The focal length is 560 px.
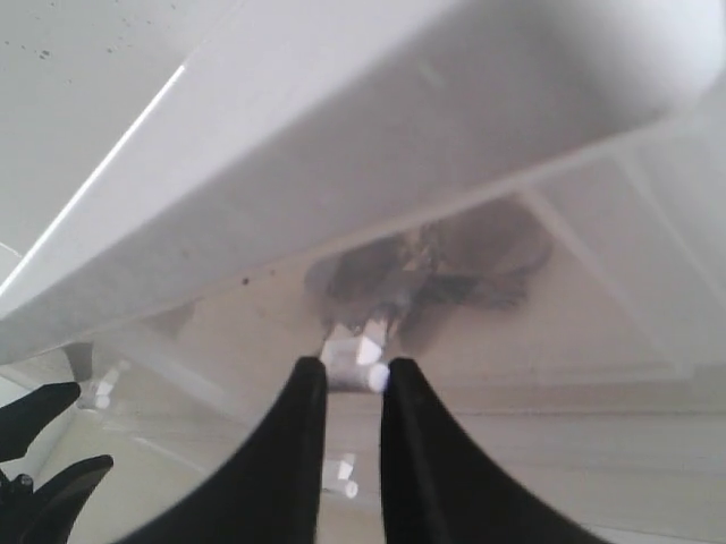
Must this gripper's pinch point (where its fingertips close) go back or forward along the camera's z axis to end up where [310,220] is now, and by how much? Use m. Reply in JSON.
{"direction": "back", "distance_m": 0.041}

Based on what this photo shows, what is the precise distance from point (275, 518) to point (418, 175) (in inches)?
1.67

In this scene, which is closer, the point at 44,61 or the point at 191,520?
the point at 191,520

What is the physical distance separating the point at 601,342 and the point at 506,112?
6.9cm

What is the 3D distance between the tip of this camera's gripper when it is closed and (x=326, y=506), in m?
0.287

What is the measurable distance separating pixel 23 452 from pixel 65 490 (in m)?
0.045

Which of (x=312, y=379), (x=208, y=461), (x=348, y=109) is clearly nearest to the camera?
(x=348, y=109)

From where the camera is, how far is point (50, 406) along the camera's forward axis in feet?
0.897

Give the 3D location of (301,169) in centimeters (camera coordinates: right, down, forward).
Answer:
(-0.8, -1.0, 7.2)

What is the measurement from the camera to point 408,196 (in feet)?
0.227

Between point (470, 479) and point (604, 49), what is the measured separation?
0.177 ft

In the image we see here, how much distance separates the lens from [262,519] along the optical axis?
63 millimetres

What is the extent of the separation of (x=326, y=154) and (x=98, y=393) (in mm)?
241

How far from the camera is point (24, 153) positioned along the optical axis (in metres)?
0.635

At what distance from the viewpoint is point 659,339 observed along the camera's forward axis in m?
0.101

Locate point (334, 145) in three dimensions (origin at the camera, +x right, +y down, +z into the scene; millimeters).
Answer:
(-3, -12, 67)

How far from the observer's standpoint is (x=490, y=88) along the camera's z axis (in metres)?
0.054

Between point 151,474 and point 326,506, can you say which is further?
point 151,474

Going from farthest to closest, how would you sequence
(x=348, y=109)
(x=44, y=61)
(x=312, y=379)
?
(x=44, y=61) > (x=312, y=379) > (x=348, y=109)

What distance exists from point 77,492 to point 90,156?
41.6cm

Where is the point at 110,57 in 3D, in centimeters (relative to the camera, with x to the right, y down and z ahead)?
(-20.5, -15.7, 46.2)

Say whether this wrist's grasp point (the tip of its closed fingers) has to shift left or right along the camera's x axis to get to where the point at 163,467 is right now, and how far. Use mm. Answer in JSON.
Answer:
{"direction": "left", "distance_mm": 198}

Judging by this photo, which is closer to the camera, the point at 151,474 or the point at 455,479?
the point at 455,479

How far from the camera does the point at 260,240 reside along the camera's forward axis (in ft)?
0.290

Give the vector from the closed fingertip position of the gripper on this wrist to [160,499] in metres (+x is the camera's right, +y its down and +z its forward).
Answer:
(-0.190, 0.206, 0.416)

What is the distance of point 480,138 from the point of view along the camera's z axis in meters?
0.059

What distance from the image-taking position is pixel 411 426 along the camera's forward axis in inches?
3.46
